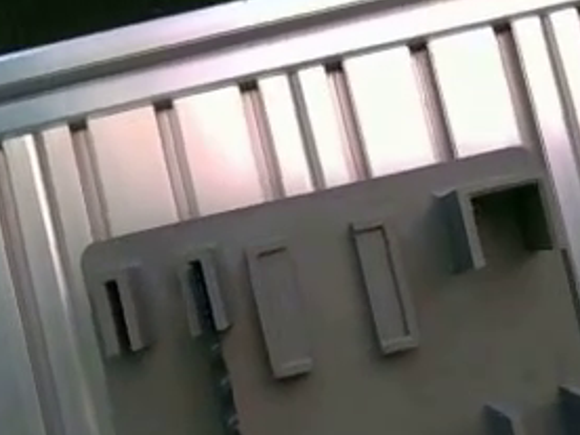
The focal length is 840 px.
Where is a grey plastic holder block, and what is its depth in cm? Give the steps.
Location: (373, 238)
Edges: (372, 224), (402, 351)
Apparent size = √((402 - 372)² + (351 - 224)²) = 130 px
Physical size ≈ 5.5 cm
Depth = focal length · physical size / apparent size = 840 · 5.5 / 130 = 35.5 cm
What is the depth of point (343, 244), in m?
0.367
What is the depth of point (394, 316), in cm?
35.7
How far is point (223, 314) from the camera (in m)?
0.345
